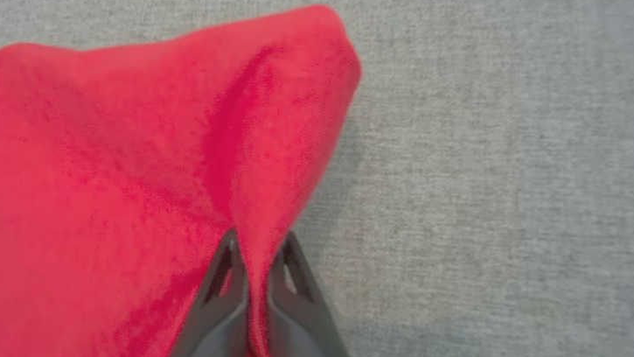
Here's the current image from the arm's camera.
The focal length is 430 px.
* **3D dist point <591, 348> to point <32, 14> (centimetres):** 20.1
* **camera-to-point <367, 127> distance (centimetres):** 12.7
* **measured depth of point <32, 14> (centimetres):** 14.7
* **dist point <452, 179> to point <549, 179> (centimetres):** 2.4
